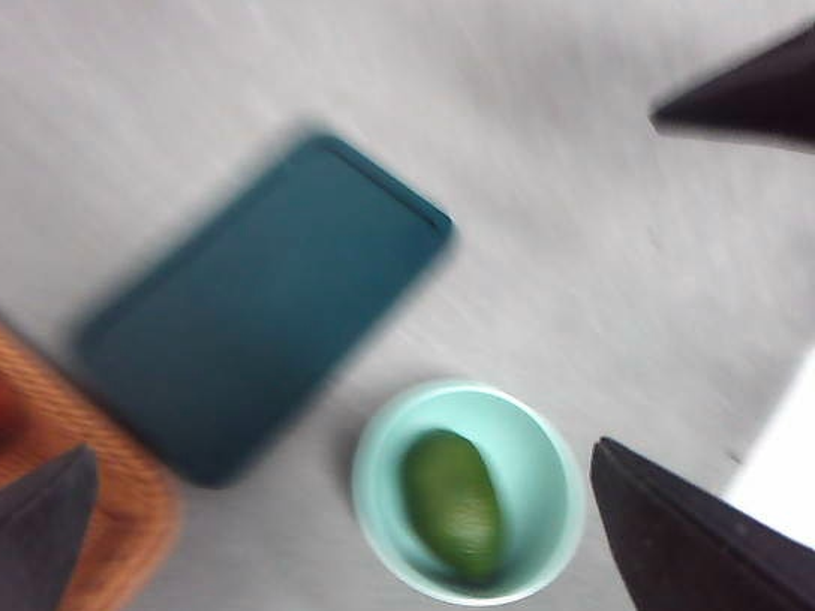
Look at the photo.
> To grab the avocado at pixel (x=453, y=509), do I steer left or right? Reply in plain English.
Horizontally, the avocado at pixel (x=453, y=509) is offset from the gripper to the right.
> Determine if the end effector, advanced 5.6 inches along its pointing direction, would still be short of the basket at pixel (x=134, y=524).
Yes
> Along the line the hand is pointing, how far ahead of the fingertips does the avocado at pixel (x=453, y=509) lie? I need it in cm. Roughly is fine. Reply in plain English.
Counting only the direction the gripper points, the avocado at pixel (x=453, y=509) is ahead of the jaw tips by 22 centimetres.
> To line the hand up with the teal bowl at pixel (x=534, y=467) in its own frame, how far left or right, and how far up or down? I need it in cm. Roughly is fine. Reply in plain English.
The alignment correction needed for the teal bowl at pixel (x=534, y=467) in the gripper's own frame is 11 centimetres to the right and 17 centimetres down.
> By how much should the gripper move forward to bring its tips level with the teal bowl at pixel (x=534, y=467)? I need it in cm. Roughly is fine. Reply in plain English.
In the pointing direction, the distance still to close between the jaws and the teal bowl at pixel (x=534, y=467) is 24 centimetres.
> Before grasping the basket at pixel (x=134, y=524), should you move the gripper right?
No
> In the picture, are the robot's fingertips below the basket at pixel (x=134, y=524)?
No.
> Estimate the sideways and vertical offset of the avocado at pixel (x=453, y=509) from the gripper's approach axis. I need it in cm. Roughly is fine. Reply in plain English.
In the gripper's own frame, pointing the fingers straight at the avocado at pixel (x=453, y=509) calls for a shift of 6 centimetres to the right and 18 centimetres down.
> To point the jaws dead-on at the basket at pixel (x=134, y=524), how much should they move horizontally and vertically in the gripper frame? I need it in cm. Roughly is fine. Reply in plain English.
Aligning the claw with the basket at pixel (x=134, y=524) in the gripper frame takes 13 centimetres to the left and 20 centimetres down.
